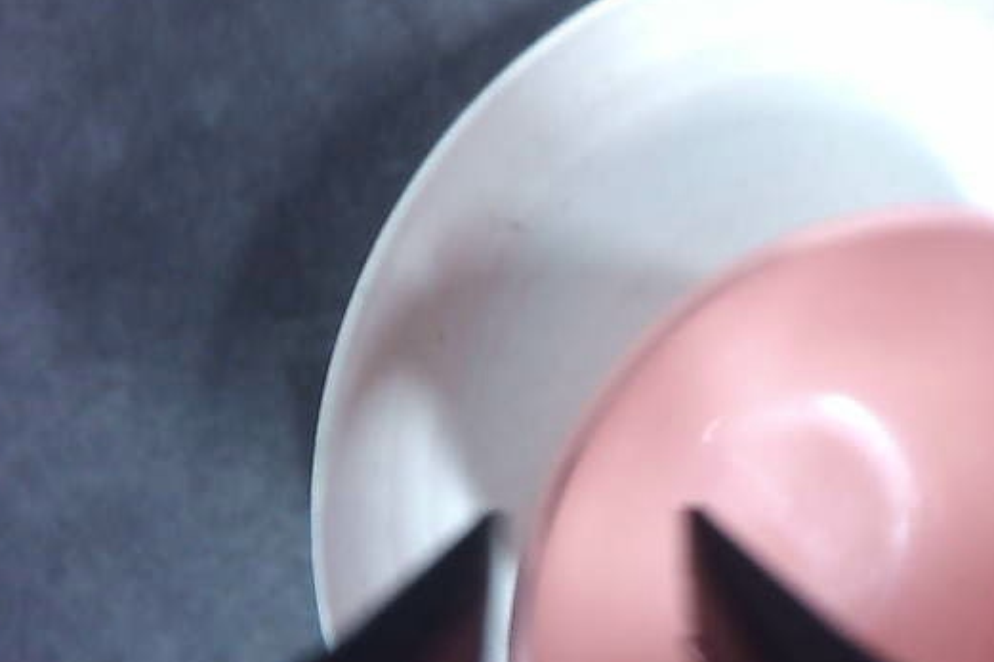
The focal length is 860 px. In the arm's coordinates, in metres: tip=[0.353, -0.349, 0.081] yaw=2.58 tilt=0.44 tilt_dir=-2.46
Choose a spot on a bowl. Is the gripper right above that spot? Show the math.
Bowl: pixel (926, 405)
Spot straight below the gripper: (570, 496)
Error right in the image ≈ 0.069 m
Error up in the image ≈ 0.016 m
Image right, in the arm's axes = (cos(yaw), sin(yaw)) = (cos(2.58), sin(2.58)) = (-0.846, 0.533)
Image up, in the arm's axes = (-sin(yaw), cos(yaw)) = (-0.533, -0.846)
Move = error right · image right + error up · image up = 0.069 · (-0.846, 0.533) + 0.016 · (-0.533, -0.846) = (-0.067, 0.023) m
Goal = tip + move = (0.353, -0.349) + (-0.067, 0.023) = (0.286, -0.326) m
Distance to move = √((-0.067)² + 0.023²) = 0.071 m
Lined up (within 0.02 m)? 0.071 ≥ 0.02, so no
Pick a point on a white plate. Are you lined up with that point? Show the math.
White plate: pixel (785, 81)
Spot straight below the gripper: (570, 496)
Error right in the image ≈ 0.044 m
Error up in the image ≈ 0.082 m
Image right, in the arm's axes = (cos(yaw), sin(yaw)) = (cos(2.58), sin(2.58)) = (-0.846, 0.533)
Image up, in the arm's axes = (-sin(yaw), cos(yaw)) = (-0.533, -0.846)
Move = error right · image right + error up · image up = 0.044 · (-0.846, 0.533) + 0.082 · (-0.533, -0.846) = (-0.081, -0.046) m
Goal = tip + move = (0.353, -0.349) + (-0.081, -0.046) = (0.272, -0.395) m
Distance to move = √((-0.081)² + (-0.046)²) = 0.093 m
Lined up (within 0.02 m)? 0.093 ≥ 0.02, so no
